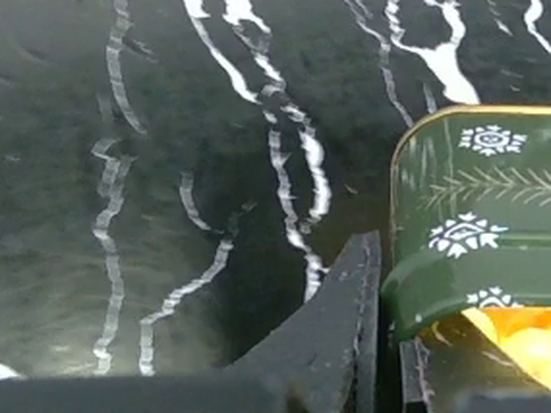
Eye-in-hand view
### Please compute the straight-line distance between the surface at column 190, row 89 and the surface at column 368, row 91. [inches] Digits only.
2.1

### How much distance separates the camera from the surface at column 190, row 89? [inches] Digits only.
9.2

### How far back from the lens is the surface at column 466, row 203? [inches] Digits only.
4.2

